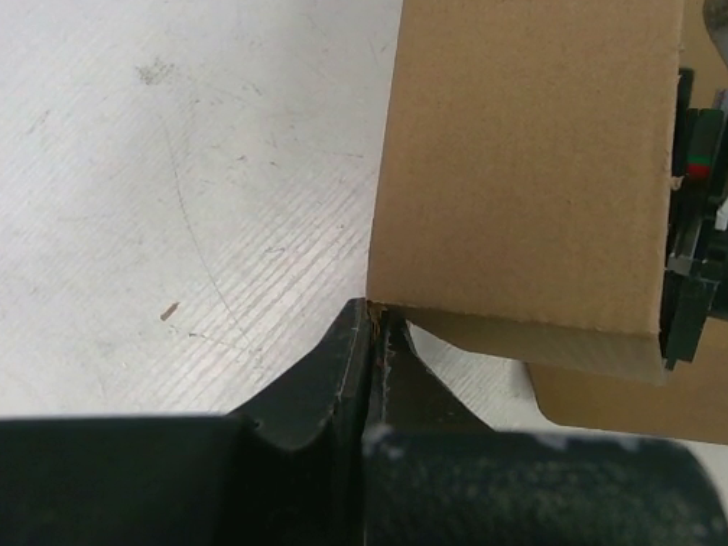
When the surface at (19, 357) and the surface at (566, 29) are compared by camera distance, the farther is the surface at (19, 357).
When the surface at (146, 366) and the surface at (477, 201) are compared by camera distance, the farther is the surface at (146, 366).
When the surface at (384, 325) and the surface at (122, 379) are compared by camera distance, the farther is the surface at (122, 379).
